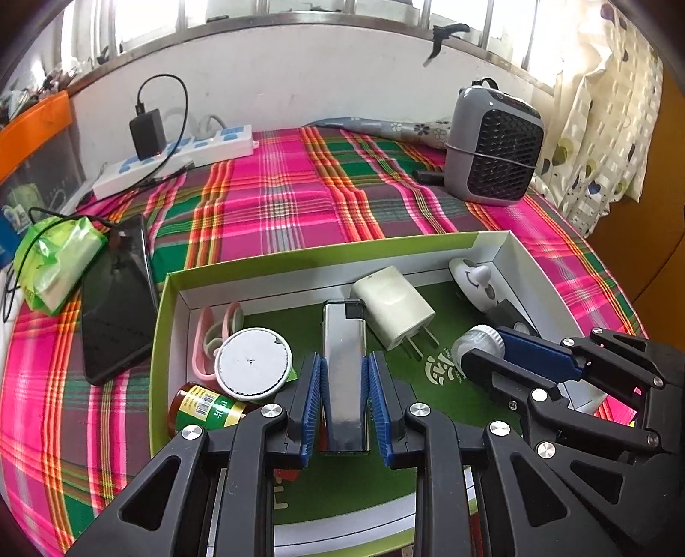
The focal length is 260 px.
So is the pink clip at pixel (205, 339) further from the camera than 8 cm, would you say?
yes

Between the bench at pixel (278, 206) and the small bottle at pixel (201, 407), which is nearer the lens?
small bottle

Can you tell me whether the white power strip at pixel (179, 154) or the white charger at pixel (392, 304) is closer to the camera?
white charger

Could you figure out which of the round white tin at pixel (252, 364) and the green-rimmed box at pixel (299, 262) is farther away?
green-rimmed box

